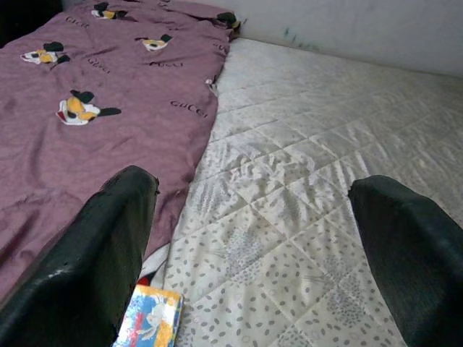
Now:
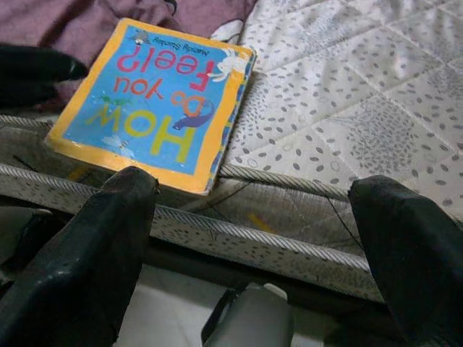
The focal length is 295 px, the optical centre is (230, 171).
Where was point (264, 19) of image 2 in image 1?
[189, 232]
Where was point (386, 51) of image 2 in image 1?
[293, 272]
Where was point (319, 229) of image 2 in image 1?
out of view
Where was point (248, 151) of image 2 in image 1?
out of view
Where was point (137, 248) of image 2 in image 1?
on the gripper
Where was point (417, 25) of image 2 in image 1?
[312, 239]
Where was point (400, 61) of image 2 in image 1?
[304, 283]
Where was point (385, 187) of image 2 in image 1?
on the gripper
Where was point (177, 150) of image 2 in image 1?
out of view
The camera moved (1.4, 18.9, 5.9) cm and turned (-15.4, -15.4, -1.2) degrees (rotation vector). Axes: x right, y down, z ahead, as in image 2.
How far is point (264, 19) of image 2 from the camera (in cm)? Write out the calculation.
Match in image 1: (189, 232)
Lens distortion: small
With the camera's turn undone = (189, 232) rotated by (15.4, 15.4, 1.2) degrees = (269, 151)
Disparity in y = 151 - 19 = 132 px
Pixels from centre = 151 - 171 = -20 px
Depth = (focal length * move down - pixels from centre * move ahead) / disparity = (295 * 18.9 - (-20) * 5.9) / 132 = (5575.5 - (-118)) / 132 = 5693.5 / 132 = 43.1 cm
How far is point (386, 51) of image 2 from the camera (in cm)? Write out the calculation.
Match in image 1: (293, 272)
Lens distortion: small
With the camera's turn undone = (293, 272) rotated by (15.4, 15.4, 1.2) degrees = (376, 196)
Disparity in y = 196 - 51 = 145 px
Pixels from centre = 196 - 171 = 25 px
Depth = (focal length * move down - pixels from centre * move ahead) / disparity = (295 * 18.9 - 25 * 5.9) / 145 = (5575.5 - 147.5) / 145 = 5428 / 145 = 37.4 cm
